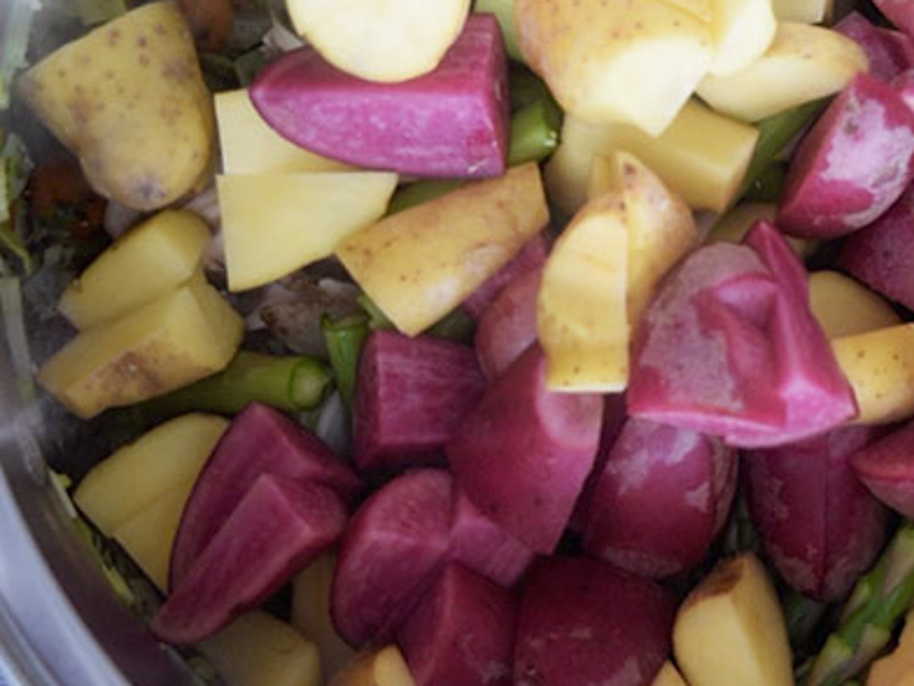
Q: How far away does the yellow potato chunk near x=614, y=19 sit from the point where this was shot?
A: 0.314 meters
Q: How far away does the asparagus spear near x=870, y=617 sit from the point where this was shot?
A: 0.348 meters
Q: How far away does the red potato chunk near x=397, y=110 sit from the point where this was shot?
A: 0.329 meters
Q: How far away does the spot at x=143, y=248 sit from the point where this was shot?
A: 0.344 meters
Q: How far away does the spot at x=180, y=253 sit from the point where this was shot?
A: 0.344 meters
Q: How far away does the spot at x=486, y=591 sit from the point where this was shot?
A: 0.342 meters
